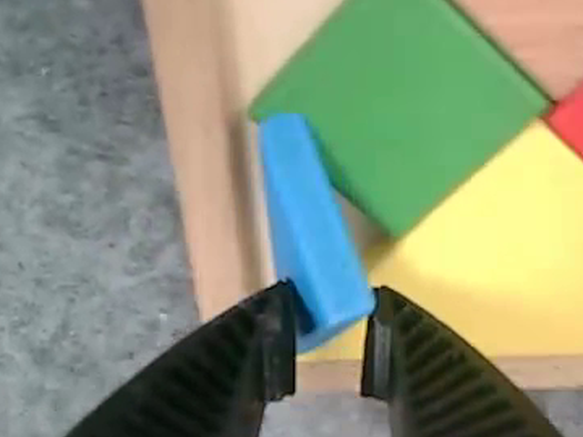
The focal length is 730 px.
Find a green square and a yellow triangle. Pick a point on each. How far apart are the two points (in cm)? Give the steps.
Green square: pixel (408, 97), depth: about 11.9 cm
Yellow triangle: pixel (533, 259), depth: about 13.4 cm
Difference in the image plane: about 3.7 cm
Depth difference = 13.4 - 11.9 = 1.5 cm
Straight-line distance = sqrt(difference in the image plane^2 + depth difference^2) = sqrt(3.7^2 + 1.5^2) = 4.0 cm
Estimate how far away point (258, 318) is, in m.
0.11
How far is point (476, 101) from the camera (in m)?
0.12
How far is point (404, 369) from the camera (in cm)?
10.5
